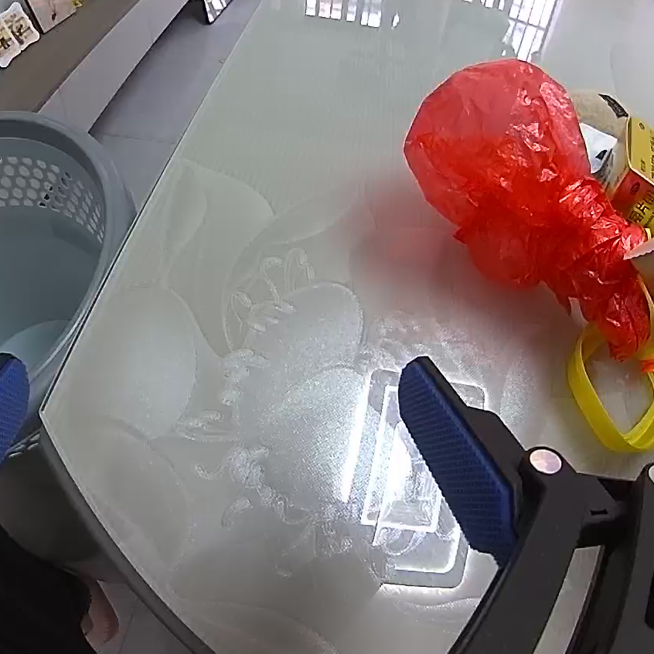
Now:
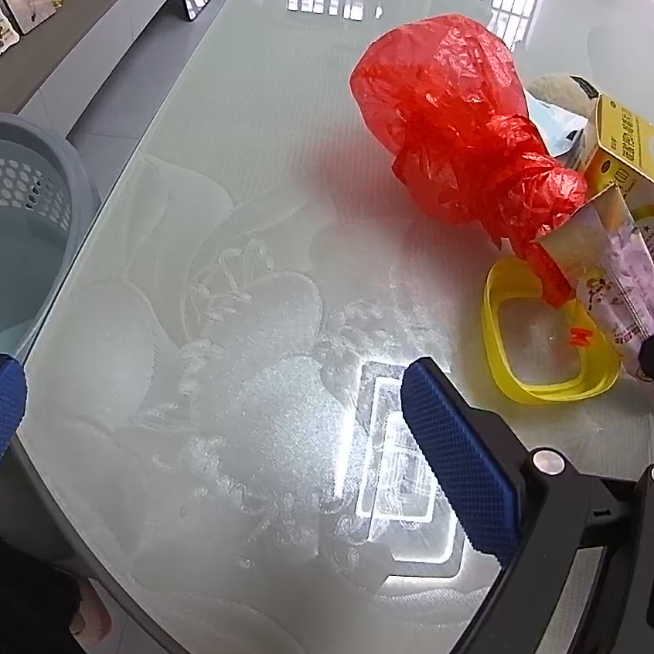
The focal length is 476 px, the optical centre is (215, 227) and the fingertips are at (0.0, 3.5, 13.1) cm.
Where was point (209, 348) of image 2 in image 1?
[252, 358]
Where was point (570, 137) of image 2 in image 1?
[599, 157]
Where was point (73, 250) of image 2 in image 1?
[111, 253]
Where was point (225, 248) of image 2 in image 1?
[266, 257]
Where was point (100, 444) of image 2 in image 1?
[139, 452]
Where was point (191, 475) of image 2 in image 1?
[233, 486]
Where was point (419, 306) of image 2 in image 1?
[455, 319]
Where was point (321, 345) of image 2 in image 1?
[362, 357]
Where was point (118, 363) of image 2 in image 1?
[158, 370]
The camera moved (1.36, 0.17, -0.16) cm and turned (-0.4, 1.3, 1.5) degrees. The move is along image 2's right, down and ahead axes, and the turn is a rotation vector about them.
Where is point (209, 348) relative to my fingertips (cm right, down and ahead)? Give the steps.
Match in image 1: (252, 358)
Lens distortion: small
Corrected for the turn = (252, 358) rotated by (0.4, -1.3, -1.5) degrees = (244, 353)
Disparity in x = 244 − 209 = 35 px
Pixels from centre = 244 − 215 = 29 px
Depth = (focal length × move right − pixels from centre × move ahead) ÷ disparity = (476 × 1.36 − 29 × (-0.16)) ÷ 35 = (647.36 − (-4.64)) ÷ 35 = 652 ÷ 35 = 18.6 cm
Right of the camera = (x − centre x) × depth ÷ focal length = (209 − 215) × 18.6 ÷ 476 = -0.2 cm
Down from the camera = (y − centre y) × depth ÷ focal length = (348 − 227) × 18.6 ÷ 476 = 4.7 cm
Offset = (right, down, depth) − fingertips = (-0.2, 4.7, 18.6) − (0.0, 3.5, 13.1) = (-0.2, 1.2, 5.5) cm
Would the fingertips close on that exact spot? no
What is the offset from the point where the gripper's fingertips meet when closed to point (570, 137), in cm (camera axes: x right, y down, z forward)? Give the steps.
Match in image 1: (599, 157)
Lens distortion: too large to triangulate
Depth by eye ≈ 21.2 cm
Right of the camera ≈ 20.3 cm
Down from the camera ≈ -5.1 cm
Offset = (right, down, depth) − fingertips = (20.3, -5.1, 21.2) − (0.0, 3.5, 13.1) = (20.3, -8.6, 8.1) cm
Would the fingertips close on that exact spot? no
